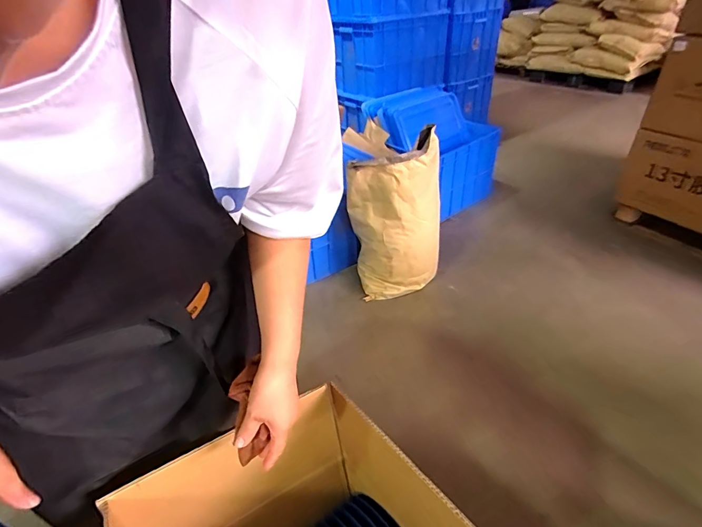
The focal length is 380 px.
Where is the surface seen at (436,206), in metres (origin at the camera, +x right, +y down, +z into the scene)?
(0.325, -0.214, 1.456)

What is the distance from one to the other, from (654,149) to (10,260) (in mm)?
2013

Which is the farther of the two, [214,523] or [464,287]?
[464,287]

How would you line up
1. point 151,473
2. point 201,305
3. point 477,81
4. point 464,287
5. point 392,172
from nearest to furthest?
point 201,305, point 151,473, point 392,172, point 464,287, point 477,81

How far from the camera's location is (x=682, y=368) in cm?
133.0

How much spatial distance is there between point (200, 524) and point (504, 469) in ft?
2.50

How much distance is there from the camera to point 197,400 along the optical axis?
583 mm

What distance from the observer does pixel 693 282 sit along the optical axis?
4.778ft

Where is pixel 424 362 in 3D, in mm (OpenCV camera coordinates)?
(250, 338, 1309)

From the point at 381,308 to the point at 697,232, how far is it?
1245mm

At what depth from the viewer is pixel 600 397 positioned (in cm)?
126.0

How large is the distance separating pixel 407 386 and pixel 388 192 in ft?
2.13

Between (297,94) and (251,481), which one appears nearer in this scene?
(297,94)

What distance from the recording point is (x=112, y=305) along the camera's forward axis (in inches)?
11.47

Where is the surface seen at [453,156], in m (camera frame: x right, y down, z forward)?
(0.511, -0.530, 1.910)

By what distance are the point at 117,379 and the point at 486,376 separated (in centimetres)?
108.0

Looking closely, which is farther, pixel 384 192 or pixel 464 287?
pixel 464 287

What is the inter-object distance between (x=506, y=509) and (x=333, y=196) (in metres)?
0.92

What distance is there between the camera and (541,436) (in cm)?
109.0

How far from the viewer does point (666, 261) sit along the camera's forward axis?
1542 millimetres

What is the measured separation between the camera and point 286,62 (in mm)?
228

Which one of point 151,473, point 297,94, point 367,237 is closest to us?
point 297,94

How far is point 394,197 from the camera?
134.1 cm
